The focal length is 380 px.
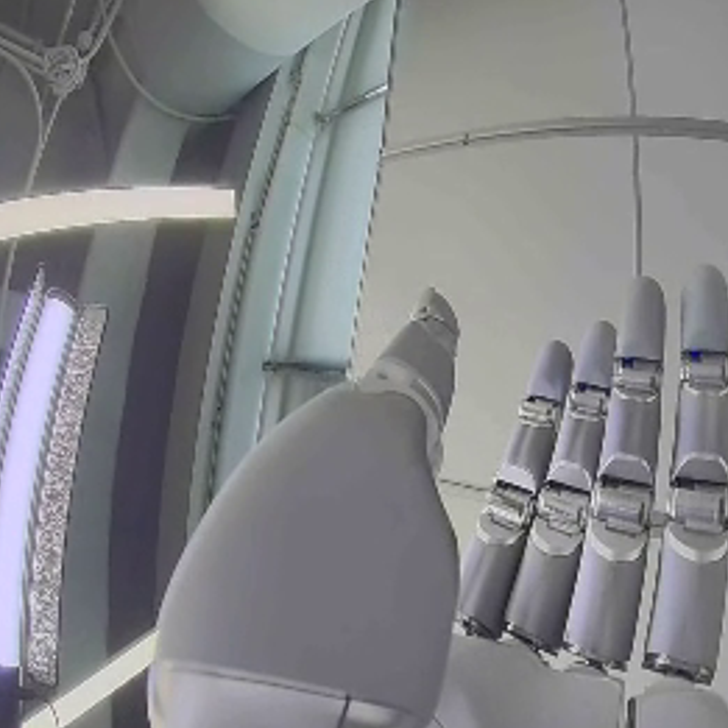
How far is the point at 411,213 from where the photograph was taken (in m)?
1.258

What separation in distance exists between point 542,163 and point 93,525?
2.552 metres

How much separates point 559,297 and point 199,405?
5.976ft

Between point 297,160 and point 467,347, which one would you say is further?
point 297,160

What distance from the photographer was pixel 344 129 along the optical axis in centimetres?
229.3

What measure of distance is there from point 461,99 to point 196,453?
1.861 m

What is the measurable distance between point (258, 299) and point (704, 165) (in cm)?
222.6

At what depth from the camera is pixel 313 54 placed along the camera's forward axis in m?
2.475

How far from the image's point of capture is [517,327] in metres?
0.999

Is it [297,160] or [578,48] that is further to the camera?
[297,160]

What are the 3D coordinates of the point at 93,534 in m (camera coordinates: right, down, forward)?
(-1.604, 0.726, 1.852)

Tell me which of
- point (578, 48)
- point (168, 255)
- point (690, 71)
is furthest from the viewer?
point (168, 255)

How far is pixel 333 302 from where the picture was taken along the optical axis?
2147 mm

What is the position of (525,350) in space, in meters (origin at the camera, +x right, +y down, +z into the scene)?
(0.437, -0.036, 0.974)

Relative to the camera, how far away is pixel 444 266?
3.804ft

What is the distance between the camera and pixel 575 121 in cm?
93.3

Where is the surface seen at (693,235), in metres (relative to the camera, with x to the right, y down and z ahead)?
(0.816, -0.293, 0.718)

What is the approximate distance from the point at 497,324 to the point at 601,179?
0.450m

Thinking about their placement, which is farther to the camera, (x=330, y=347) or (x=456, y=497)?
(x=330, y=347)

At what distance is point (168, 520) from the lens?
6.522 feet

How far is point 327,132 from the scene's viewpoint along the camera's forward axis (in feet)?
7.869

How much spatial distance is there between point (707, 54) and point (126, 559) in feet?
10.235

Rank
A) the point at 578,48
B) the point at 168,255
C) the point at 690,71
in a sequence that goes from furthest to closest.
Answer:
the point at 168,255 → the point at 578,48 → the point at 690,71
